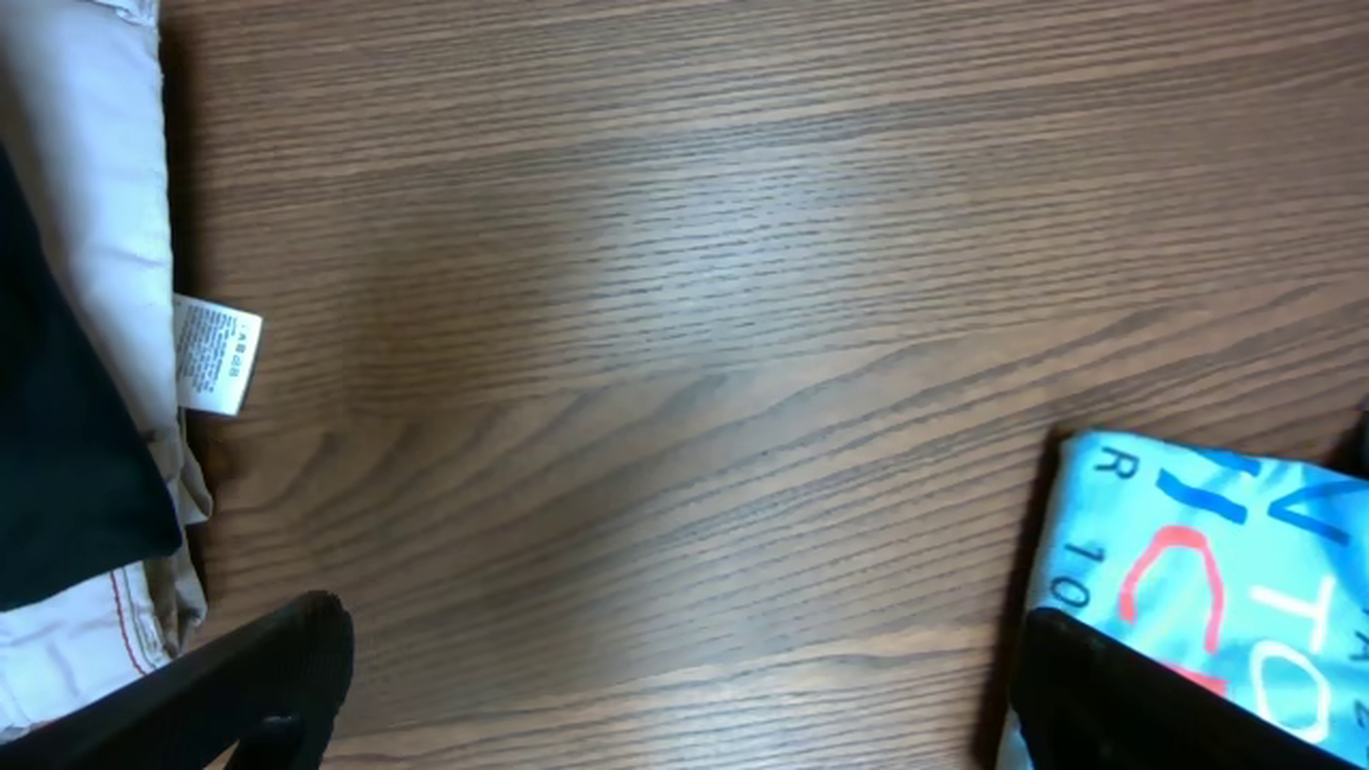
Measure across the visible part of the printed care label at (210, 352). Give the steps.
Actual size ≈ 3.8 cm
Endpoints: (198, 411), (220, 304)
Size in the image = sqrt((220 - 198)^2 + (411 - 304)^2) = 109 px
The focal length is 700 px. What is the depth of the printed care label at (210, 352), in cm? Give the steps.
Depth = focal length * actual size / size in the image = 700 * 3.8 / 109 = 24.4 cm
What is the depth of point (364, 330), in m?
0.252
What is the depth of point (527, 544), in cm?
26.9
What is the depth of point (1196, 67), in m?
0.276
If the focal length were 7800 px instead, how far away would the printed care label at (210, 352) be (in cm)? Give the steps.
Depth = focal length * actual size / size in the image = 7800 * 3.8 / 109 = 271.9 cm
